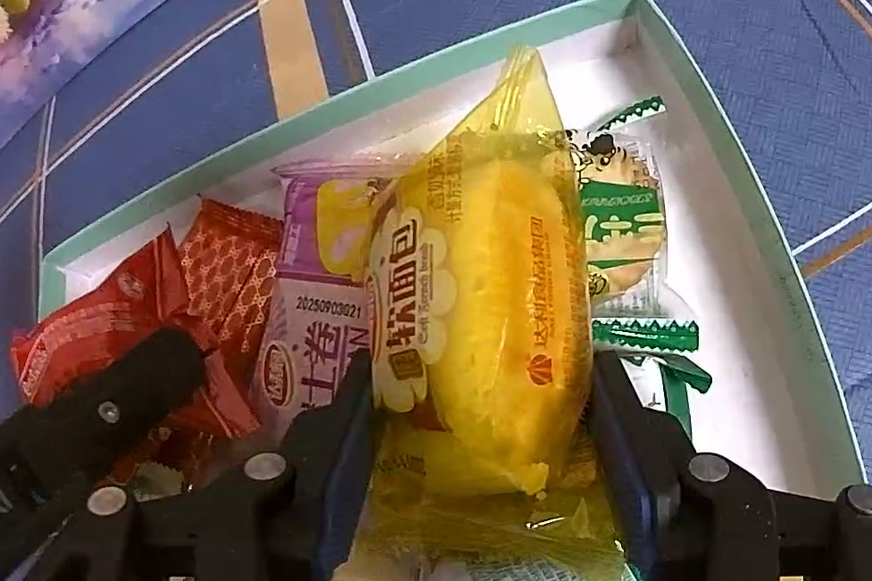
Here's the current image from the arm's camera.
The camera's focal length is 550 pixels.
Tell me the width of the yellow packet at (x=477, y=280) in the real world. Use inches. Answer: 1.8 in.
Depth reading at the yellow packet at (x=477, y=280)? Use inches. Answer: 3.9 in.
